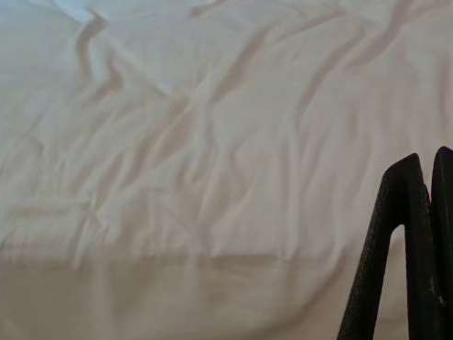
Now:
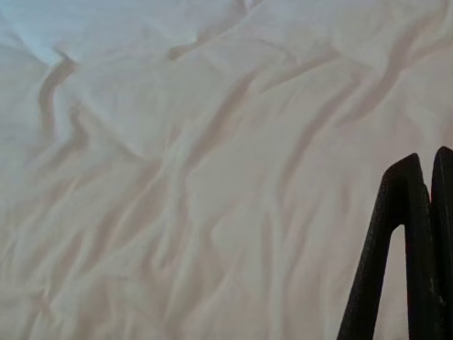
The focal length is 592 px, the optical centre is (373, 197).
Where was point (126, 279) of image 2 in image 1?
[163, 191]
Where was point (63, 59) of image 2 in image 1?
[94, 16]
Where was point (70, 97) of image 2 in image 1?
[104, 47]
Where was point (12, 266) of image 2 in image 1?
[62, 182]
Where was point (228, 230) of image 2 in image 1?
[251, 152]
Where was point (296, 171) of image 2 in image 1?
[309, 105]
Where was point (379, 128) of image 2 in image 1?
[382, 71]
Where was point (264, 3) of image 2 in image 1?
out of view
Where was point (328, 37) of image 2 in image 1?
out of view
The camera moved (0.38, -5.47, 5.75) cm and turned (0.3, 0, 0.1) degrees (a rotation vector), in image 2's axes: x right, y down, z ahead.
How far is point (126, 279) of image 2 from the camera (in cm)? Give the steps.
Match in image 1: (163, 191)
Lens distortion: small
With the camera's turn undone = (163, 191) rotated by (-0.3, 0, -0.1) degrees = (163, 194)
Parallax in y = 194 - 279 = -85 px
Pixels from centre = 194 - 197 = -3 px
Depth = (focal length × move down - pixels from centre × move ahead) / parallax = (592 × (-5.47) - (-3) × 5.75) / (-85) = (-3238.24 - (-17.25)) / (-85) = -3220.99 / (-85) = 37.9 cm
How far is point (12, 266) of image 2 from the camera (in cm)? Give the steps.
Match in image 1: (62, 182)
Lens distortion: small
With the camera's turn undone = (62, 182) rotated by (-0.3, 0, -0.1) degrees = (62, 186)
Parallax in y = 186 - 266 = -80 px
Pixels from centre = 186 - 197 = -11 px
Depth = (focal length × move down - pixels from centre × move ahead) / parallax = (592 × (-5.47) - (-11) × 5.75) / (-80) = (-3238.24 - (-63.25)) / (-80) = -3174.99 / (-80) = 39.7 cm
